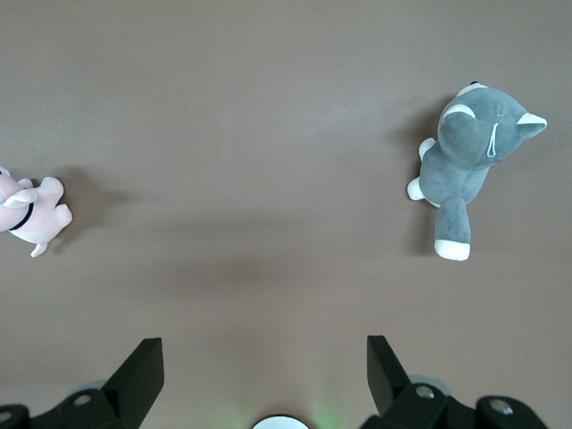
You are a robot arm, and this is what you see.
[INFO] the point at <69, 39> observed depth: 60.4 centimetres
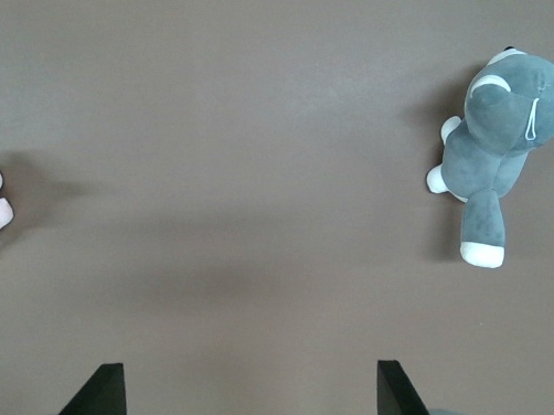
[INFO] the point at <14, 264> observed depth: 67.2 centimetres
